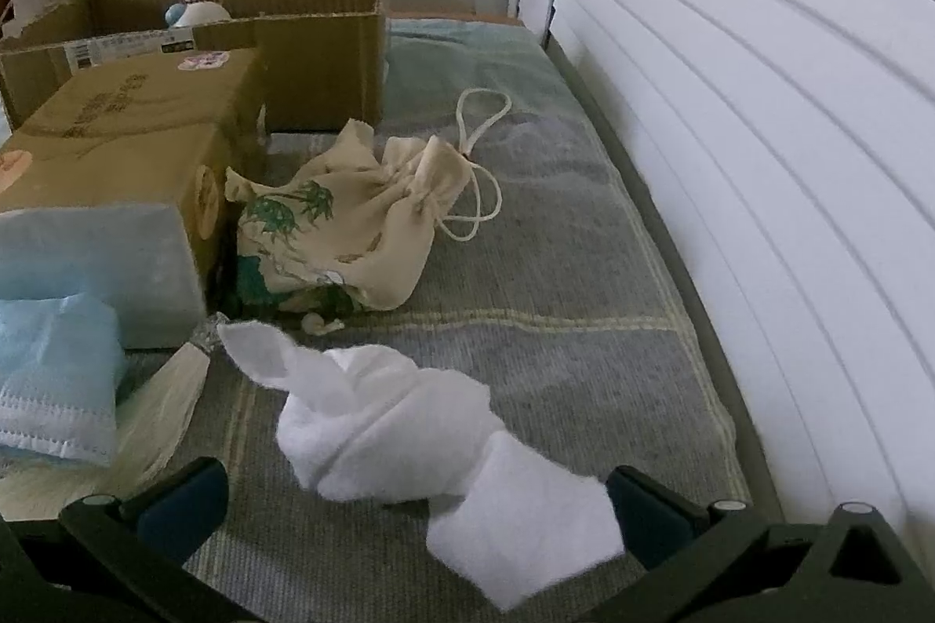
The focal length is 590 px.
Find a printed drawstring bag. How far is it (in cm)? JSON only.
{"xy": [344, 227], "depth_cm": 18.7}
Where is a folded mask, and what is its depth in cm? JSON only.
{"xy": [22, 375], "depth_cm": 13.7}
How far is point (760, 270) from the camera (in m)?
0.18
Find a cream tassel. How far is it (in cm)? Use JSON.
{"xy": [155, 407], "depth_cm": 15.9}
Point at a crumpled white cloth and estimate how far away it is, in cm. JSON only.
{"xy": [406, 422], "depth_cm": 12.3}
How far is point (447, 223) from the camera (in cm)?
22.7
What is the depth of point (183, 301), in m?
0.17
